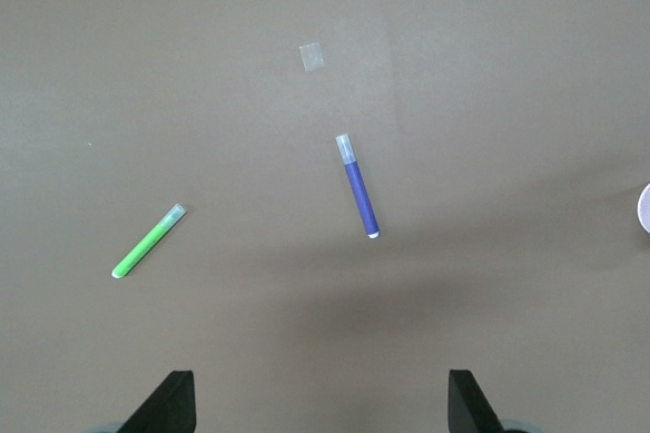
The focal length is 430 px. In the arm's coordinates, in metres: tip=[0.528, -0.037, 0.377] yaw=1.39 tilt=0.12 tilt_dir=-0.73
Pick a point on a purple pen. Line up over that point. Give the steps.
Purple pen: pixel (342, 140)
Going straight down, the gripper lands at: (360, 209)
Gap right in the picture ≈ -0.021 m
Gap up in the picture ≈ 0.084 m
Picture right, in the arm's axes = (cos(yaw), sin(yaw)) = (cos(1.39), sin(1.39)) = (0.180, 0.984)
Picture up, in the arm's axes = (-sin(yaw), cos(yaw)) = (-0.984, 0.180)
Move = gap right × picture right + gap up × picture up = -0.021 × (0.180, 0.984) + 0.084 × (-0.984, 0.180) = (-0.086, -0.006) m
Target = tip + move = (0.528, -0.037) + (-0.086, -0.006) = (0.442, -0.043) m
Length of the move = √((-0.086)² + (-0.006)²) = 0.086 m
Lined up before the move (within 0.02 m)? 0.086 ≥ 0.02, so no
